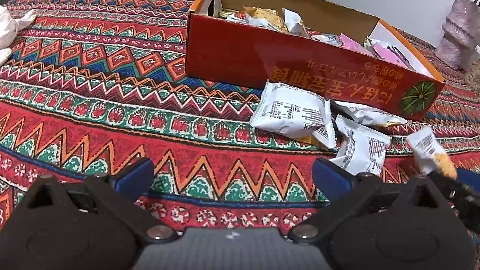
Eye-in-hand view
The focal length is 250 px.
please estimate depth for the white packets at (294, 114)
I need it in metres. A rough figure will do.
~0.20 m
Quick question, how long is the white packets at (294, 114)? I need it in metres. A rough figure will do.
~0.07 m
